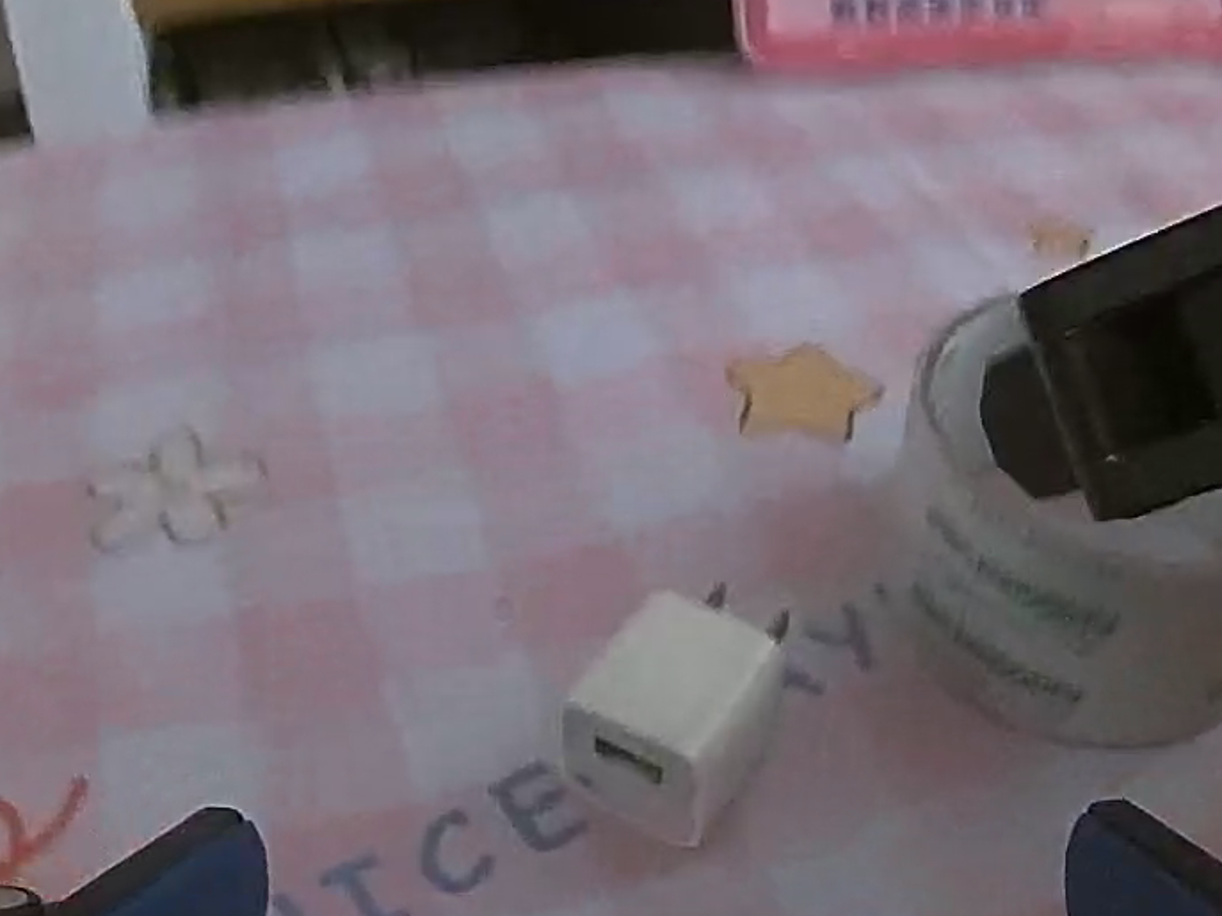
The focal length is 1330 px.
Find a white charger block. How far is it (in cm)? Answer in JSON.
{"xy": [671, 714], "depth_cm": 20.2}
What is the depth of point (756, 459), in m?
0.286
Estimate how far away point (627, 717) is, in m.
0.202
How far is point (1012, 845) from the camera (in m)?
0.214
